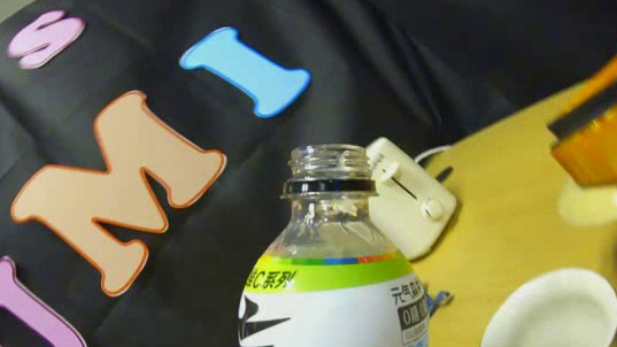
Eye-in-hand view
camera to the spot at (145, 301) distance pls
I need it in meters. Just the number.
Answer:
0.61
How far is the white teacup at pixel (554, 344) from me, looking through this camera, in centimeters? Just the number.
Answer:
16
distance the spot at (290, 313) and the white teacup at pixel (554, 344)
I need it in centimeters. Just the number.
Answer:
19
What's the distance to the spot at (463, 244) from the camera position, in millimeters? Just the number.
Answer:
439
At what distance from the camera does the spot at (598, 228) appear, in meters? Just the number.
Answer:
0.25
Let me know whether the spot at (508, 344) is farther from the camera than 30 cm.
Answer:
no
